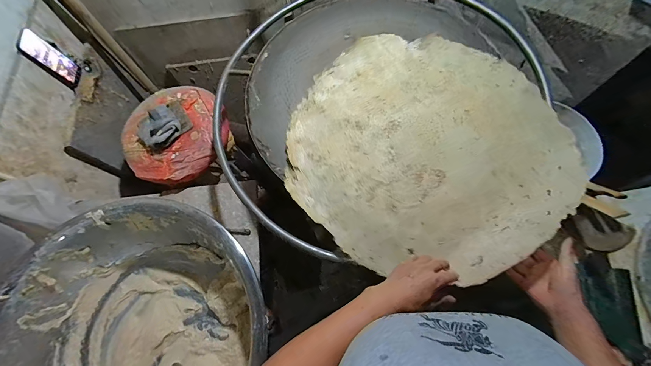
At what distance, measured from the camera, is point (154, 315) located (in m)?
0.735

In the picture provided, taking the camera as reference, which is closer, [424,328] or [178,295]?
[424,328]

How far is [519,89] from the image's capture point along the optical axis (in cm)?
66.0

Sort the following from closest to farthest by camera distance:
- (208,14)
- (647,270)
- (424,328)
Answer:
1. (424,328)
2. (647,270)
3. (208,14)

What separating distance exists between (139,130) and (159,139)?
8.9 cm

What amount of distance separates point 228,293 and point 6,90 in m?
0.763

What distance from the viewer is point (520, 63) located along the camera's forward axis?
0.936m

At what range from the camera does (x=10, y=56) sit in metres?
0.740

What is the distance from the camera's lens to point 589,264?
68.2 centimetres

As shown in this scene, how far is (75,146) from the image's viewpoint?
86.9cm

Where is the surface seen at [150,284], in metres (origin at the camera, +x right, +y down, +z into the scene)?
(-0.464, 0.270, 0.759)

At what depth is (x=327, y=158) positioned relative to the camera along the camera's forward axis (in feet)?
2.070

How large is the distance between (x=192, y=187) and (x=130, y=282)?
0.975 ft

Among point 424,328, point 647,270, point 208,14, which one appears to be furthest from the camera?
point 208,14

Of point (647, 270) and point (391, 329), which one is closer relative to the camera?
point (391, 329)

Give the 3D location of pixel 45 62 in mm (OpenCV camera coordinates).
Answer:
(-795, -344, 812)

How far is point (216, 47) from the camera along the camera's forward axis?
1100 millimetres

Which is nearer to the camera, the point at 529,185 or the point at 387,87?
the point at 529,185

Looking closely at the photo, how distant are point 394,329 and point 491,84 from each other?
0.629 m

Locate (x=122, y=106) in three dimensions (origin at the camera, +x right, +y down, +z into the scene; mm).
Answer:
(-746, -280, 1047)

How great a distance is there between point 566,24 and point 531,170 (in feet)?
1.719

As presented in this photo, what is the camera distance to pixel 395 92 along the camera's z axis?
68.0cm

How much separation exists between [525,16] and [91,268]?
1.408 m
